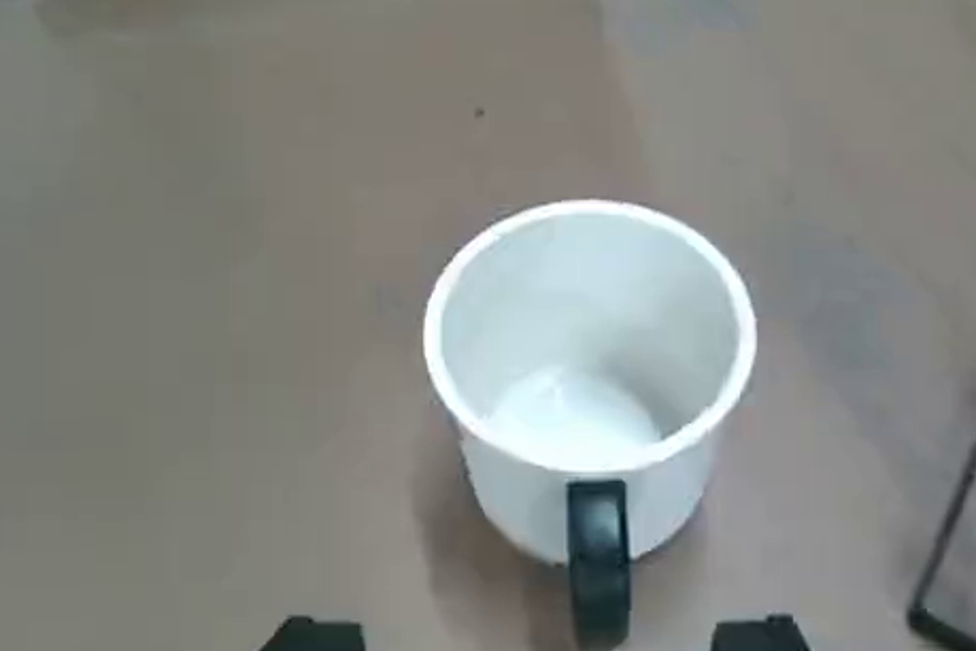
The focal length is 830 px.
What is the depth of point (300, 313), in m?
0.345
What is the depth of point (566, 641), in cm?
27.2
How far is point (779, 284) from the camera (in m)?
0.357
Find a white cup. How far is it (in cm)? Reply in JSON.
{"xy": [592, 324], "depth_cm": 30.2}
